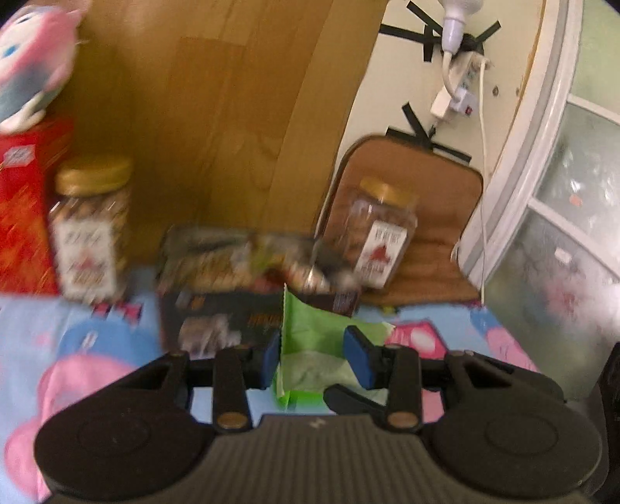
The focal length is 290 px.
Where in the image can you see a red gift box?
(23, 217)

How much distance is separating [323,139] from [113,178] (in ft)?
0.94

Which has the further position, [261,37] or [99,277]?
[261,37]

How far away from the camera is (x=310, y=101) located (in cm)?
34.8

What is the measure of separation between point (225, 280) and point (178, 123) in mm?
219

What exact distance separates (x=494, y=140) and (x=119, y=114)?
2.245ft

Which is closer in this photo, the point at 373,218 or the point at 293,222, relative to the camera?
the point at 373,218

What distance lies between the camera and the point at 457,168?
0.48m

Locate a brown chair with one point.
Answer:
[422,193]

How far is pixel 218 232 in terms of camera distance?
1.045 ft

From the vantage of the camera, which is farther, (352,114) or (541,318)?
(541,318)

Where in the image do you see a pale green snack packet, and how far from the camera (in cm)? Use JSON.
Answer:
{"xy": [310, 349], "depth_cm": 14.1}

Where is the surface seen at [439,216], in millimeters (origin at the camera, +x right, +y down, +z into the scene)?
(247, -101, 543)

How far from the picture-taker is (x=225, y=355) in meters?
0.09

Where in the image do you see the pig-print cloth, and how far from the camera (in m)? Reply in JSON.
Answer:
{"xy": [97, 349], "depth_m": 0.207}

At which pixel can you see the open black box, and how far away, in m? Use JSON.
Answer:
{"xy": [248, 271], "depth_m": 0.277}

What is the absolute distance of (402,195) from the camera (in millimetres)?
372

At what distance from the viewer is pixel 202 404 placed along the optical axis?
0.21 metres

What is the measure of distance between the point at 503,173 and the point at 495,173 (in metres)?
0.02

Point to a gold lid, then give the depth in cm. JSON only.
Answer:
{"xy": [94, 176], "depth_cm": 19.7}

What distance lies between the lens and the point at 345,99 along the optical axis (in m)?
0.36

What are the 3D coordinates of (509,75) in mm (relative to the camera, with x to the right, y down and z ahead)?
(412, -408, 410)

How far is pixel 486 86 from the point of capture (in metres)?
0.41
